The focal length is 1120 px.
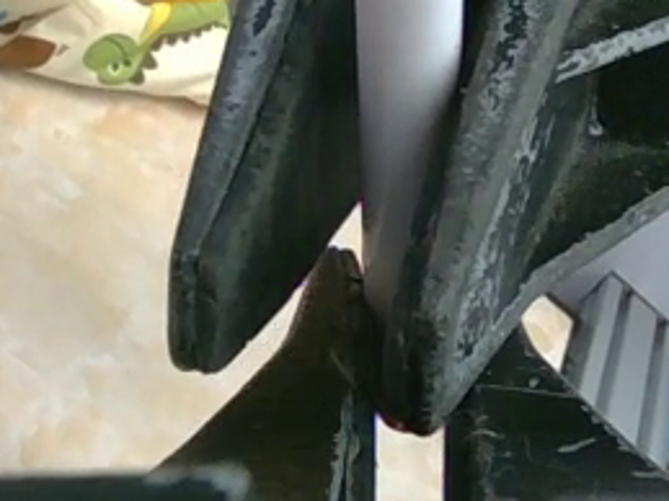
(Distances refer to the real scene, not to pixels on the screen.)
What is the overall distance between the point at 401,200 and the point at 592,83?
0.05 metres

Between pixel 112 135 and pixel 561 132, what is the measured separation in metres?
0.41

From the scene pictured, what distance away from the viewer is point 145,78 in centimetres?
52.1

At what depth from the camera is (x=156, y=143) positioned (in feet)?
1.73

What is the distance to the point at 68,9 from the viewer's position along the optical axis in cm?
47.6

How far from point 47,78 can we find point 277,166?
0.43 m

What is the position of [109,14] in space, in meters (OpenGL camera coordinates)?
(-0.098, 0.104, -0.487)

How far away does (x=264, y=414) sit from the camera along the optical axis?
0.308ft

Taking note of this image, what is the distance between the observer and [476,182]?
0.307 ft

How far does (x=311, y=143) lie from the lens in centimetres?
10.5

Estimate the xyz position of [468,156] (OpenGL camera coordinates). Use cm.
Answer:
(1.2, 0.8, -9.5)

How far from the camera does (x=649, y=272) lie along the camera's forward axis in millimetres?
708

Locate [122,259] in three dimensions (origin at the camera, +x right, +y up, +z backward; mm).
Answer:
(-85, -3, -462)

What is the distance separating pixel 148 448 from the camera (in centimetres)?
8.7

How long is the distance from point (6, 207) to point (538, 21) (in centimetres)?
37.3

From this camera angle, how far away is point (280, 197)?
0.10 m
